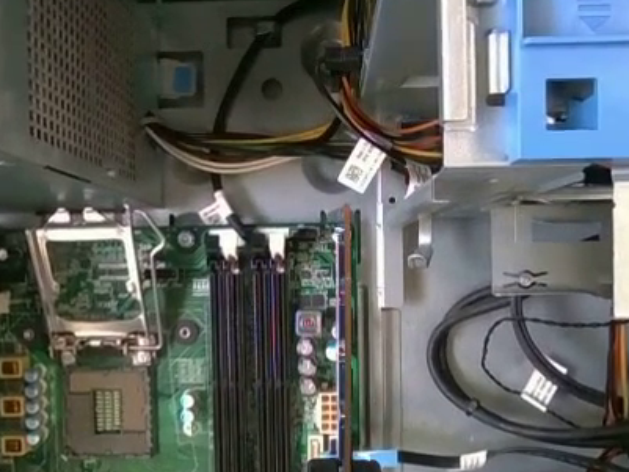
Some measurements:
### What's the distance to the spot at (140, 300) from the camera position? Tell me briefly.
The camera is 27.3cm from the spot at (140, 300).

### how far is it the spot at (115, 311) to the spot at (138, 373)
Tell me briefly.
The distance is about 3.1cm.

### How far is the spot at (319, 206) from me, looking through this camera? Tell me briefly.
About 29.9cm from the camera.

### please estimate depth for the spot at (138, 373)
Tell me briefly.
Maybe 28.4cm.

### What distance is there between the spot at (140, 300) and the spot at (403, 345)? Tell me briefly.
I get 12.6cm.

